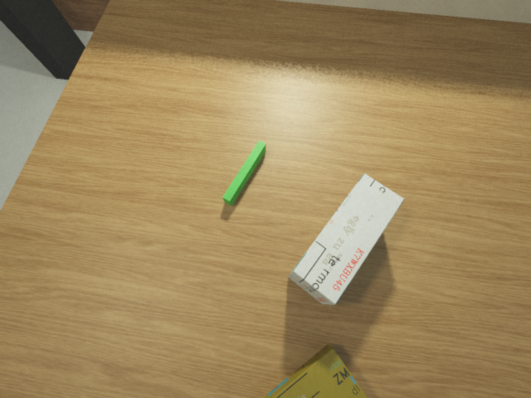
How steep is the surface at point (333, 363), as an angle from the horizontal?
0 deg
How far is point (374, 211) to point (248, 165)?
0.18 m
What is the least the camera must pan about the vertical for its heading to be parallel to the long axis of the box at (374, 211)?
40 deg
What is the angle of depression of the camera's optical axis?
69 deg
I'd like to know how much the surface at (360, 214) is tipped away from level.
0 deg
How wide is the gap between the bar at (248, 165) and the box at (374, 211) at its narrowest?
0.12 m
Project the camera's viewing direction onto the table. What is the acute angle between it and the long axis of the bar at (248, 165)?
30 deg
